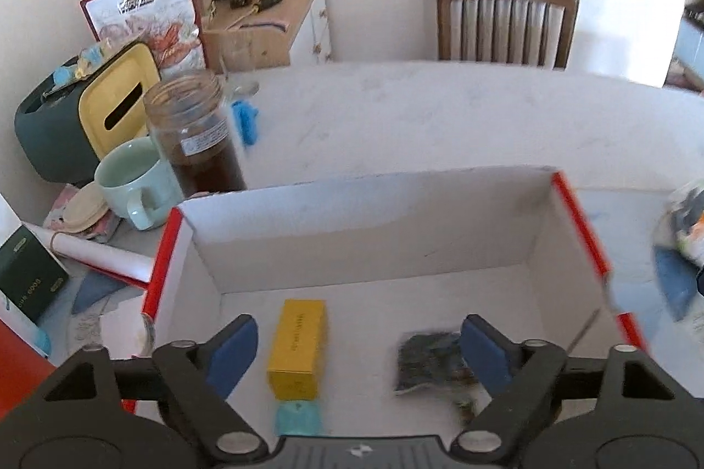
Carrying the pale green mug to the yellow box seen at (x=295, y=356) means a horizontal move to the right in the frame.
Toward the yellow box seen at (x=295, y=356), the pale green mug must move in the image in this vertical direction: down.
